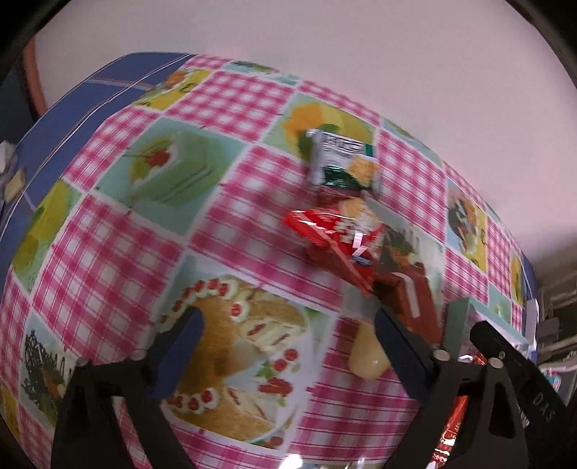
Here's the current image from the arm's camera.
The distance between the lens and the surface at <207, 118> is 200mm.
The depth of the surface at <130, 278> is 129mm.
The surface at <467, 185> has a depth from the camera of 272mm.
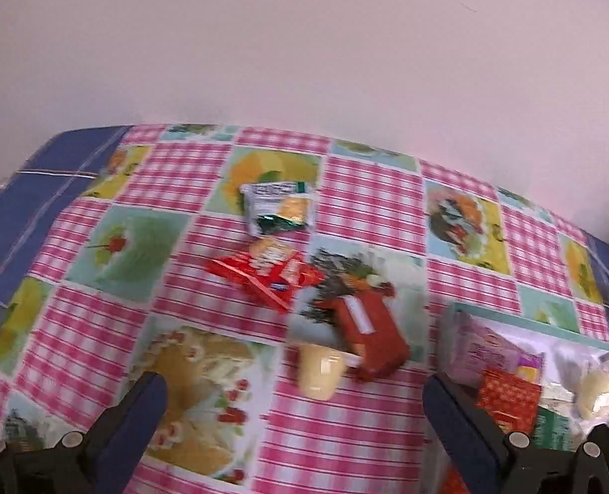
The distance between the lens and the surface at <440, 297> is 273mm.
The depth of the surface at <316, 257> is 289mm.
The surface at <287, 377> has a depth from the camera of 214mm.
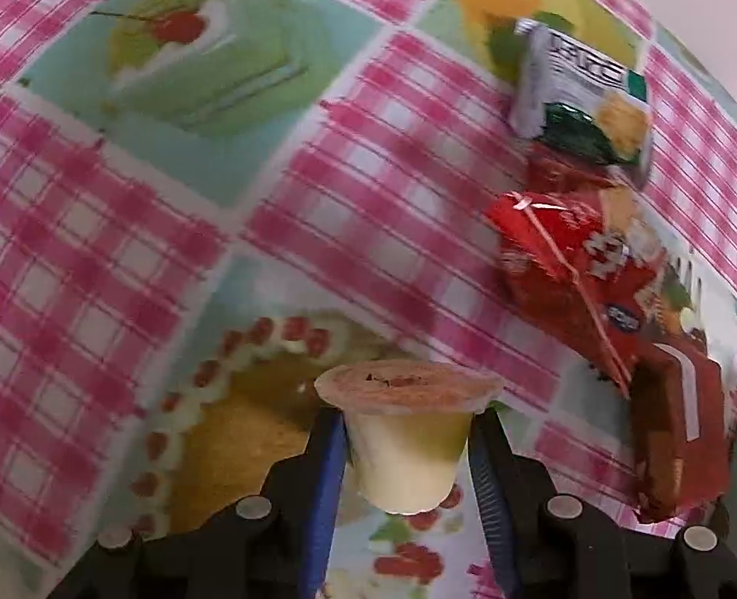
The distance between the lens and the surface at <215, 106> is 148mm.
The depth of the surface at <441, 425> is 100mm.
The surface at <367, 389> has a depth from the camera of 109mm.
